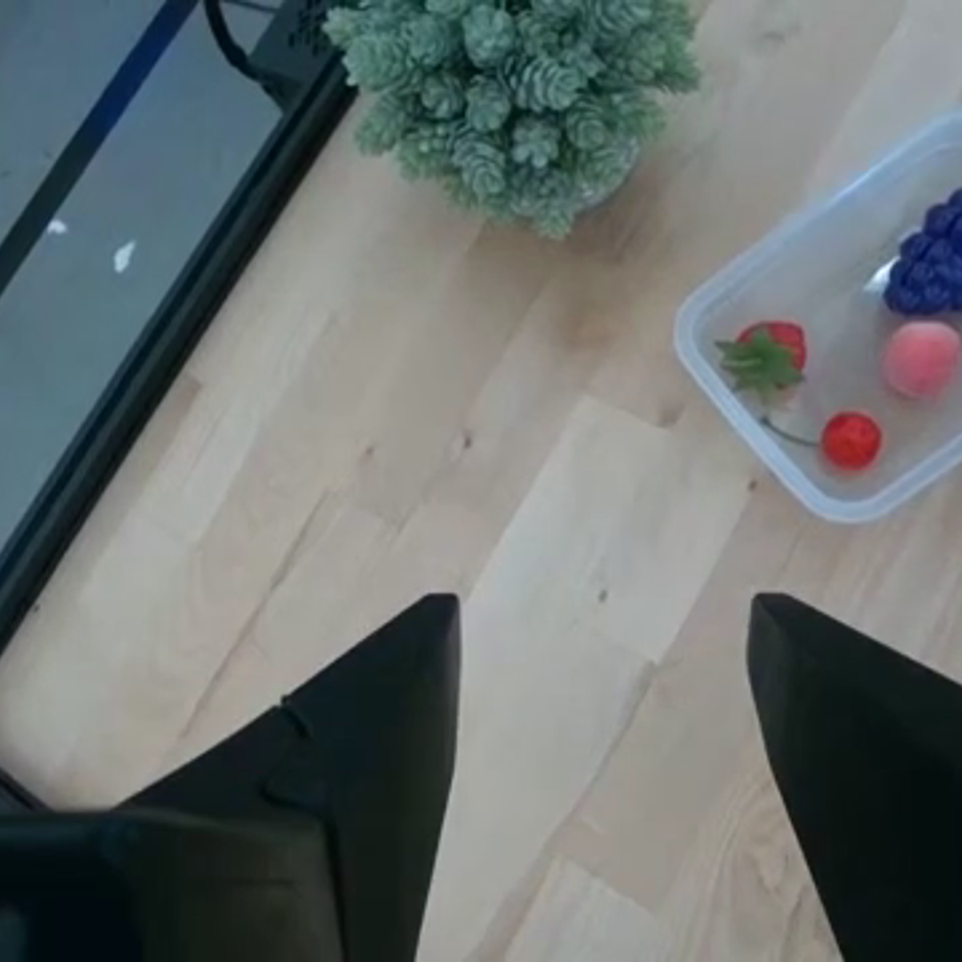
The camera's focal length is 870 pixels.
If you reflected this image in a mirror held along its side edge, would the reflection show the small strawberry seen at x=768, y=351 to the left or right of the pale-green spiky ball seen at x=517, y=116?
Left
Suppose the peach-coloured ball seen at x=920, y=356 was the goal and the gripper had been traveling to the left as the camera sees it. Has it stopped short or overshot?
Overshot
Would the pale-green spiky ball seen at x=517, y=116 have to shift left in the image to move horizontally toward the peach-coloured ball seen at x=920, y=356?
No
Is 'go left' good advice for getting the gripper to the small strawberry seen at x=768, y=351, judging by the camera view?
No
